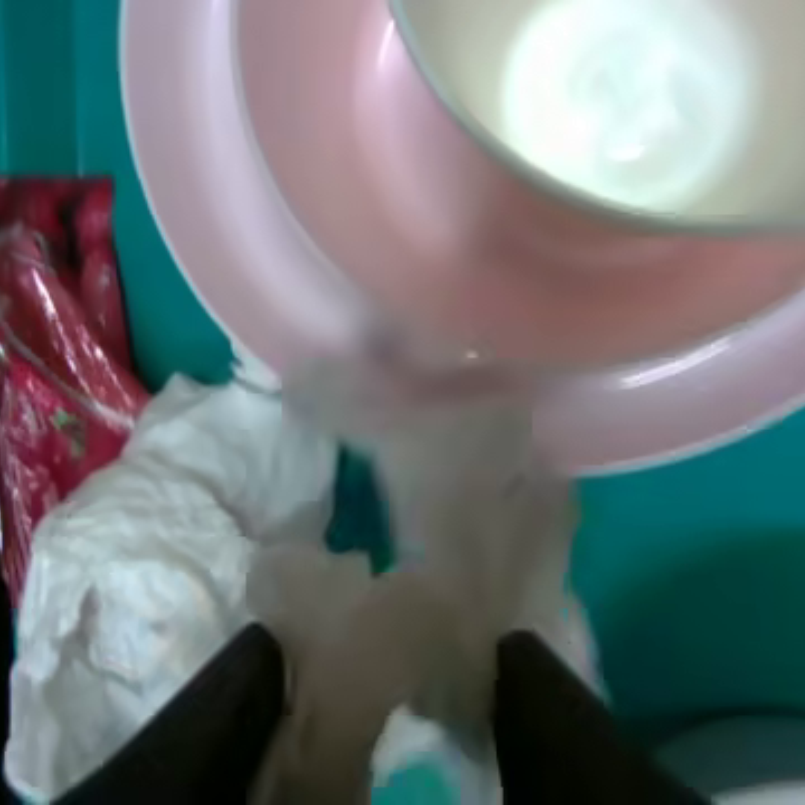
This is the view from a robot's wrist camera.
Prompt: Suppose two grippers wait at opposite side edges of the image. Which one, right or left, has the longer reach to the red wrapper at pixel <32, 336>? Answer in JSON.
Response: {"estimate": "right"}

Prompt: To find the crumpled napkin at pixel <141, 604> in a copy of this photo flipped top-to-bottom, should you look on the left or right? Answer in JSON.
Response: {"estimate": "left"}

